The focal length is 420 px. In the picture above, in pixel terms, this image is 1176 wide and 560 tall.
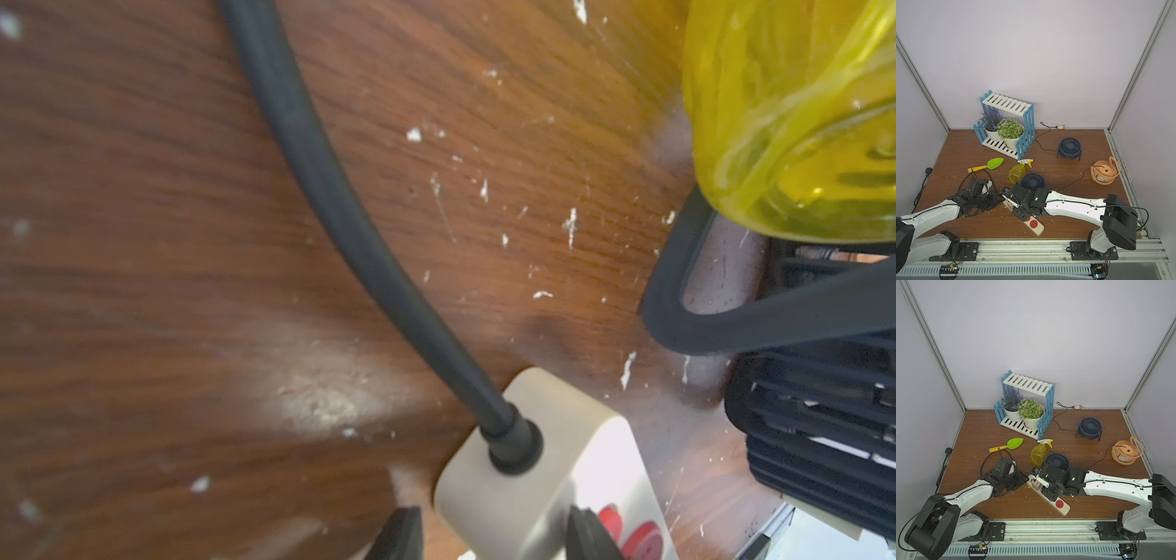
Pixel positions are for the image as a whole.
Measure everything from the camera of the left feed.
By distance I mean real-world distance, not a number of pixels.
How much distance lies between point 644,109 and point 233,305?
12.4 cm

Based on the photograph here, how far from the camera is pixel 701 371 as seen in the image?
205mm

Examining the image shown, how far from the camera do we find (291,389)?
0.08 meters

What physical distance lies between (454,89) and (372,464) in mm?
79

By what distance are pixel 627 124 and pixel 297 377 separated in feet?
0.37

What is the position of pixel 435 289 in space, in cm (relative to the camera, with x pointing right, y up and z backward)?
(-0.3, -0.2, -9.7)

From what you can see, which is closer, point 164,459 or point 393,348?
point 164,459

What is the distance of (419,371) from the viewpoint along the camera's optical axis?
0.10 m

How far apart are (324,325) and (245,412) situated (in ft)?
0.06

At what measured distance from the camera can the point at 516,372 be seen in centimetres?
11.9

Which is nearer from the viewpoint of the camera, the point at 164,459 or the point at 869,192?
the point at 164,459

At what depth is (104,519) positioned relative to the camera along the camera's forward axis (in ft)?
0.22

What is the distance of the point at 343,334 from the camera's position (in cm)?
8.6

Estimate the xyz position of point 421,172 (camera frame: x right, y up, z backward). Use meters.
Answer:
(-0.005, 0.021, -0.088)

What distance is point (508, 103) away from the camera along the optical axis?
96mm

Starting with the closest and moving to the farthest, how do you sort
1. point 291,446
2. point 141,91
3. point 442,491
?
point 141,91 → point 291,446 → point 442,491

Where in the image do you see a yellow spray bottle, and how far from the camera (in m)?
[861,68], 0.072 m

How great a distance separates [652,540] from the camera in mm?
118
